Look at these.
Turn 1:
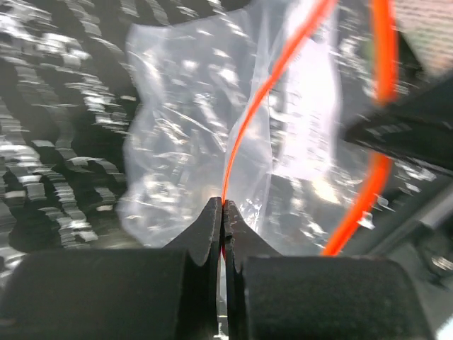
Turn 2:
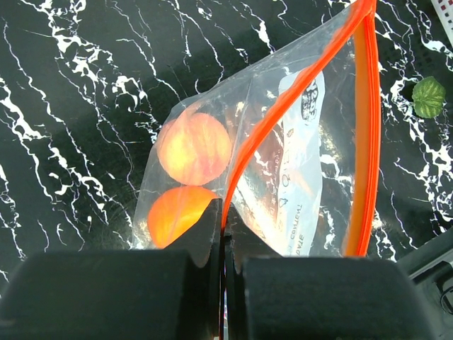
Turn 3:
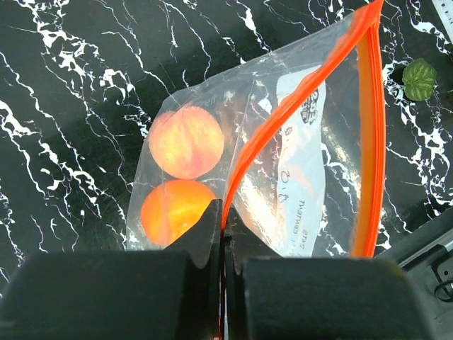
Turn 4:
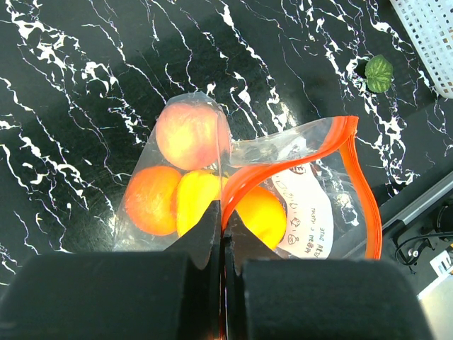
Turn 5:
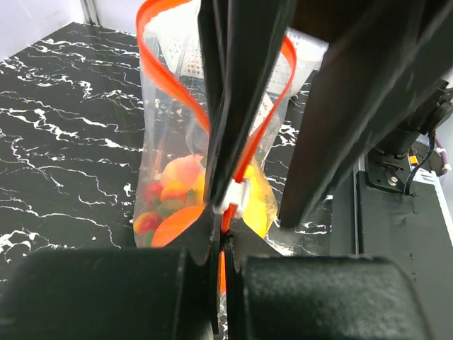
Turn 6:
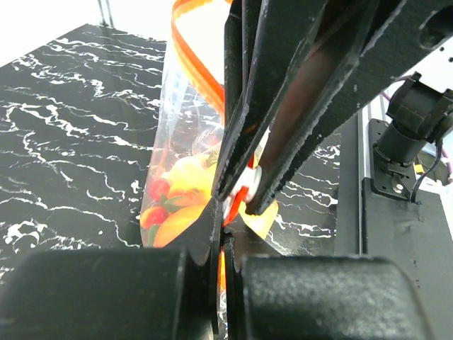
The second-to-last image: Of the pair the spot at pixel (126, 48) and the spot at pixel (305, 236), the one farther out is the spot at pixel (126, 48).
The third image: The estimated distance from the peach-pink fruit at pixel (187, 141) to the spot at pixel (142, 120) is 0.131 metres.
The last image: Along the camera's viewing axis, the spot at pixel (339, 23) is 0.086 metres out.
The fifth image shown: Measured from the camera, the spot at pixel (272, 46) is 0.064 metres away.
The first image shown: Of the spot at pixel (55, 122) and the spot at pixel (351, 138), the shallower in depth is the spot at pixel (351, 138).
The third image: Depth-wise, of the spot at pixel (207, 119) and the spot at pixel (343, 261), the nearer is the spot at pixel (343, 261).
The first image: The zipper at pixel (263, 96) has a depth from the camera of 0.343 metres.
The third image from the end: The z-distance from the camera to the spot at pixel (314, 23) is 0.397 metres.
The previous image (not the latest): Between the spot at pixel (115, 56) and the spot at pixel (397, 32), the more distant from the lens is the spot at pixel (115, 56).
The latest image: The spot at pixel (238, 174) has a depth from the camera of 0.098 metres.
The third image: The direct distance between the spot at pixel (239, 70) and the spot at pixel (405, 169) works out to 0.262 metres.
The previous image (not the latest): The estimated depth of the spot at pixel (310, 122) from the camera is 0.090 metres.
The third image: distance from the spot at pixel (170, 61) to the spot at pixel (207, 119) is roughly 0.148 metres
